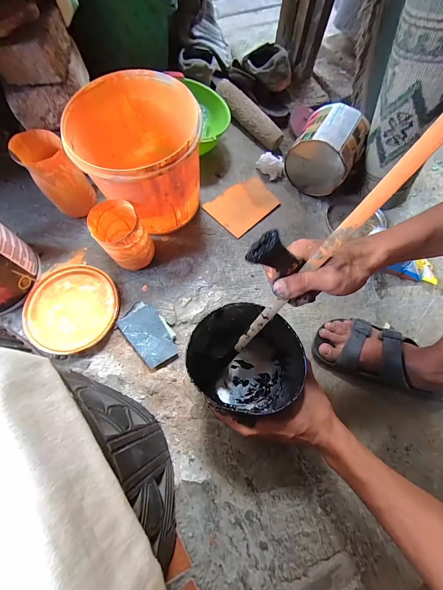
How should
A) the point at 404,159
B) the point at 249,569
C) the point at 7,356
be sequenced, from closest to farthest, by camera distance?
the point at 7,356, the point at 404,159, the point at 249,569

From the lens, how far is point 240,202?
0.641m

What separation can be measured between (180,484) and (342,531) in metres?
0.263

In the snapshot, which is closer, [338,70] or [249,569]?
[249,569]

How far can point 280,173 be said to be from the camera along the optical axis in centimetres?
70.3

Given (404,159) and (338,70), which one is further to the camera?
(338,70)

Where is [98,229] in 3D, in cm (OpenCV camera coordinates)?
(-22.5, -12.0, 48.7)

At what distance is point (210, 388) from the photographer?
18.48 inches

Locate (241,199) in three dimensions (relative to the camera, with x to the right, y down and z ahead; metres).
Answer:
(0.048, -0.231, 0.643)

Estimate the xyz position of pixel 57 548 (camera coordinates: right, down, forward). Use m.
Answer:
(-0.089, 0.137, 0.143)

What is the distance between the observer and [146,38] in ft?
1.996

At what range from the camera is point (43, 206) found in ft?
1.988

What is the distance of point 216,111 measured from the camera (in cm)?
65.5

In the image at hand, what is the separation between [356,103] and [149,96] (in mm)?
586

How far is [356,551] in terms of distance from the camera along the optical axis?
402 millimetres

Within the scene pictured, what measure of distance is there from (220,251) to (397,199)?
483mm

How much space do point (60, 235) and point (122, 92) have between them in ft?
1.015

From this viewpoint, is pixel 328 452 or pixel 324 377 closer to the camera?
pixel 328 452

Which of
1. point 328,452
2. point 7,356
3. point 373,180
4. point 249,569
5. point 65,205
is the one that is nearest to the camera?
point 7,356

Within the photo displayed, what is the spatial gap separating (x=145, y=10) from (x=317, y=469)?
95.4 cm

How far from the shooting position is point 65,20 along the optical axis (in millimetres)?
459

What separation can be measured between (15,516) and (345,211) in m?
0.785

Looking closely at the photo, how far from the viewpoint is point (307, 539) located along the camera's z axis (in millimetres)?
406
